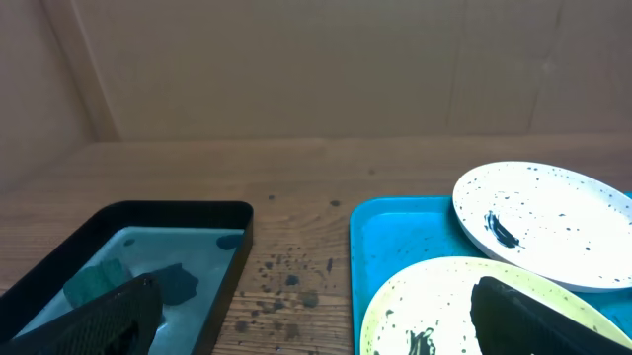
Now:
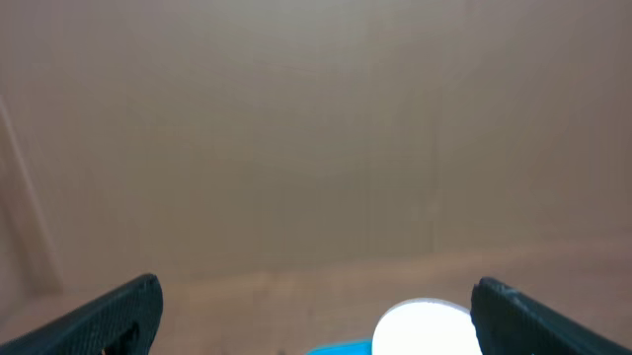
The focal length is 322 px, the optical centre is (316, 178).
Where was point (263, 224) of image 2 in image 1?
[322, 73]
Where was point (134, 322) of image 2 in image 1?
on the gripper
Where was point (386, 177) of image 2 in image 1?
[486, 15]
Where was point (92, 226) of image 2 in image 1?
[139, 67]
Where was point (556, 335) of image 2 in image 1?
on the gripper
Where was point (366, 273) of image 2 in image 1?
[441, 143]
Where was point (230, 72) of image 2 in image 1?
out of view
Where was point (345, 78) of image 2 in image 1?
out of view
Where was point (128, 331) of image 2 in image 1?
on the gripper
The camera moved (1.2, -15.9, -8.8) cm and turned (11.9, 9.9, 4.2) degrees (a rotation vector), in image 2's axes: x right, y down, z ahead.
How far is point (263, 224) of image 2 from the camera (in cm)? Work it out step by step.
Same point in image 1: (322, 73)
Lens distortion: small
With the camera's turn undone = (322, 73) rotated by (-11.9, -9.9, -4.2) degrees = (262, 144)
Disparity in y = 144 − 224 = -80 px
Pixels from centre = 144 − 178 = -34 px
Depth = (focal length × move down − pixels from centre × move ahead) ÷ disparity = (322 × (-15.9) − (-34) × (-8.8)) ÷ (-80) = (-5119.8 − 299.2) ÷ (-80) = -5419 ÷ (-80) = 67.7 cm
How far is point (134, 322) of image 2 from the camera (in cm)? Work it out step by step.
Same point in image 1: it moves with the camera, so can't triangulate
Depth by eye ≈ 8.2 cm
